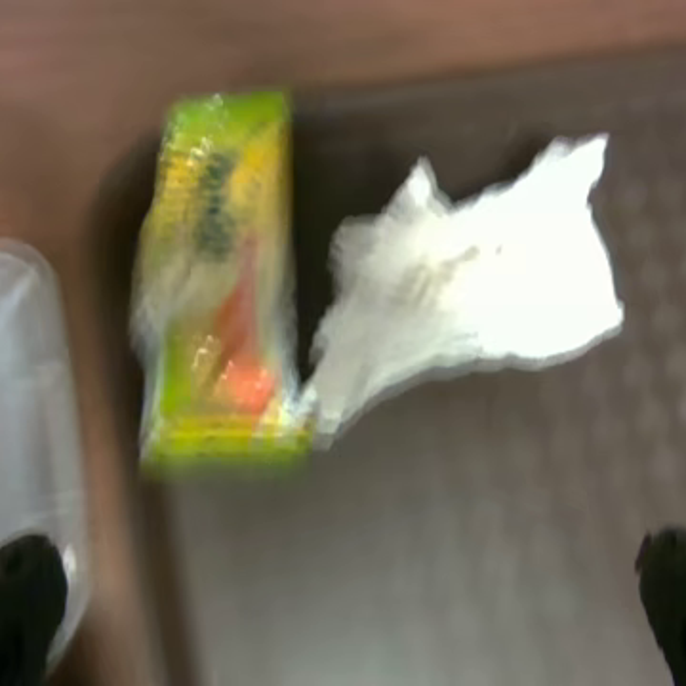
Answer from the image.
> Would turning the camera left swing it toward or away from the white tissue?
away from
> Would the NumPy slice img[:, :img.shape[1] // 2] include the white tissue?
no
